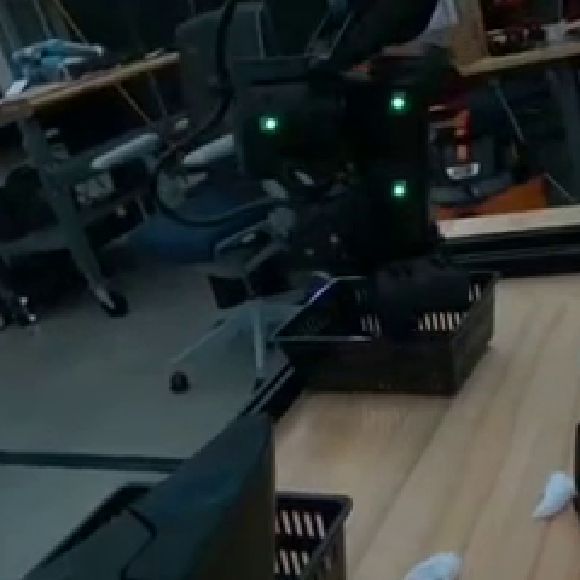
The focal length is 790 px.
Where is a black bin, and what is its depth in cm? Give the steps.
Pixel: (346, 358)
Edges: (276, 333), (491, 333)
Span in pixels = 491 - 276 = 215 px
True span ≈ 16.7 cm
Distance = focal length · true span / span in pixels = 790 · 16.7 / 215 = 61.4 cm
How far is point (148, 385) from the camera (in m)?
2.776
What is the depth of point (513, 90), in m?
3.111
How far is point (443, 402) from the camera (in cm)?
55.4
